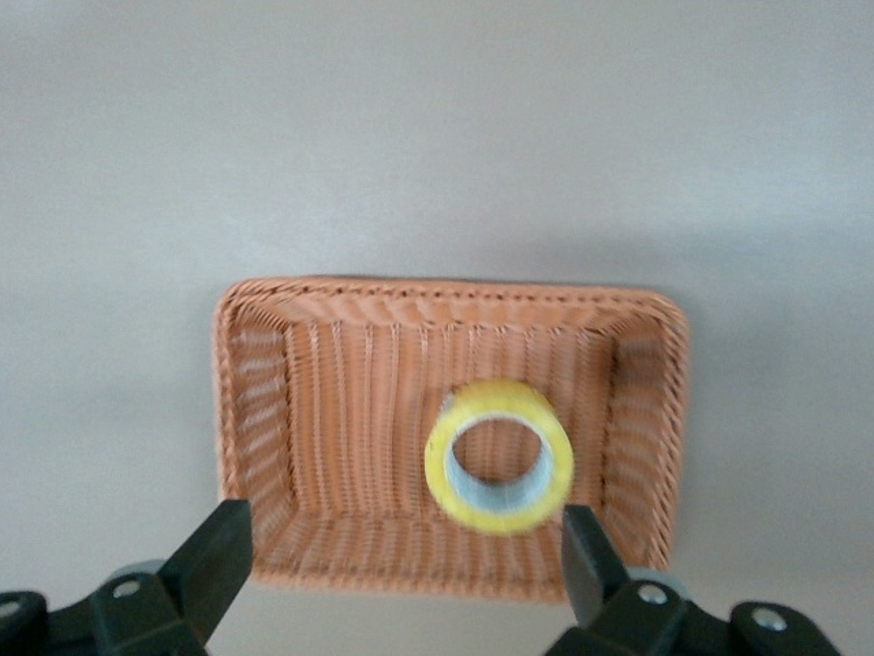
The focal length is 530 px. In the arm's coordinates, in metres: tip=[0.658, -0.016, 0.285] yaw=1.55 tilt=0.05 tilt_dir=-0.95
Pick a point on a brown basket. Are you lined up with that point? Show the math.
Brown basket: at (337, 372)
Spot straight below the gripper: (443, 368)
Gap right in the image ≈ -0.089 m
Gap up in the image ≈ -0.002 m
Image right, in the arm's axes = (cos(yaw), sin(yaw)) = (cos(1.55), sin(1.55)) = (0.021, 1.000)
Image up, in the arm's axes = (-sin(yaw), cos(yaw)) = (-1.000, 0.021)
Move = gap right × image right + gap up × image up = -0.089 × (0.021, 1.000) + (-0.002) × (-1.000, 0.021) = (0.000, -0.089) m
Target = tip + move = (0.658, -0.016) + (0.000, -0.089) = (0.658, -0.105) m
Length of the move = √(0.000² + (-0.089)²) = 0.089 m
Lined up (within 0.02 m)? 0.089 ≥ 0.02, so no
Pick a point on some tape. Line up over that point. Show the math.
Tape: at (496, 509)
Spot straight below the gripper: (443, 368)
Gap right in the image ≈ 0.040 m
Gap up in the image ≈ -0.105 m
Image right, in the arm's axes = (cos(yaw), sin(yaw)) = (cos(1.55), sin(1.55)) = (0.021, 1.000)
Image up, in the arm's axes = (-sin(yaw), cos(yaw)) = (-1.000, 0.021)
Move = gap right × image right + gap up × image up = 0.040 × (0.021, 1.000) + (-0.105) × (-1.000, 0.021) = (0.106, 0.038) m
Target = tip + move = (0.658, -0.016) + (0.106, 0.038) = (0.764, 0.022) m
Length of the move = √(0.106² + 0.038²) = 0.113 m
Lined up before the move (within 0.02 m)? 0.113 ≥ 0.02, so no
